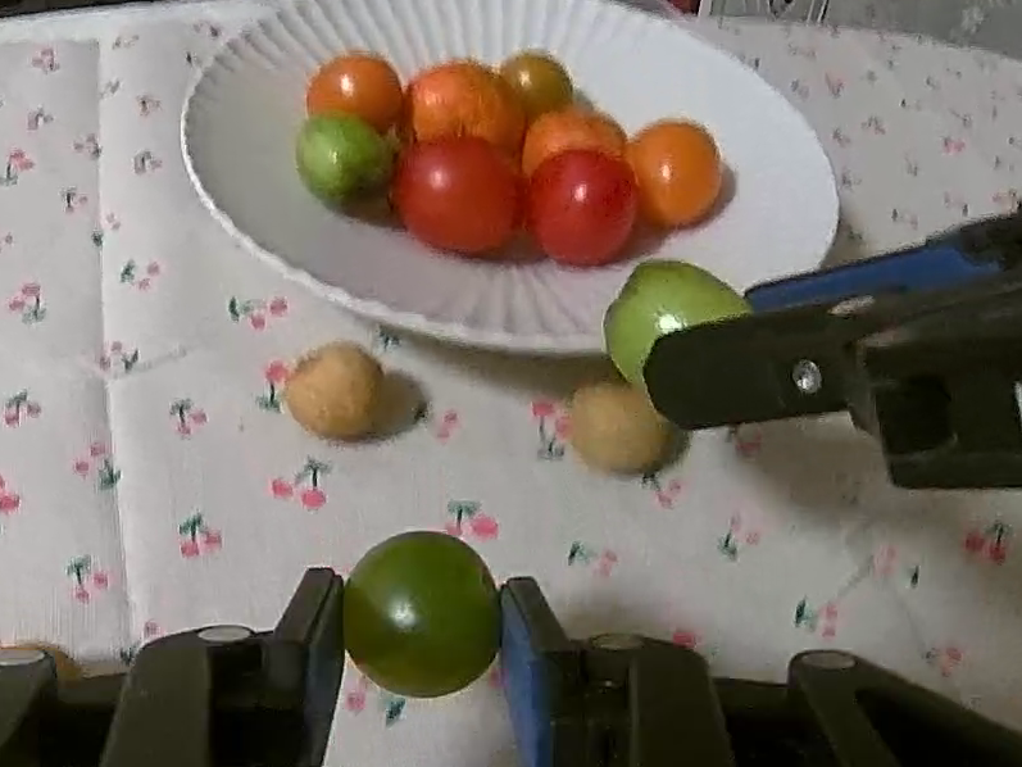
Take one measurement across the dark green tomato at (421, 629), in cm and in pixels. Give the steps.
Physical size ≈ 2.6 cm
Opposite edges: (421, 531), (421, 697)
Size in the image = 697 - 531 = 166 px
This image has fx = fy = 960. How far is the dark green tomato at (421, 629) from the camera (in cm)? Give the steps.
Depth = focal length * physical size / size in the image = 960 * 2.6 / 166 = 15.0 cm
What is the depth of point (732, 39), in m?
0.441
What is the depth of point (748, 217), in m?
0.283
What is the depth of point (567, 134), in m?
0.295
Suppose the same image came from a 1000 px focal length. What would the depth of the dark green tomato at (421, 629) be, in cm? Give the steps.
Depth = focal length * physical size / size in the image = 1000 * 2.6 / 166 = 15.7 cm
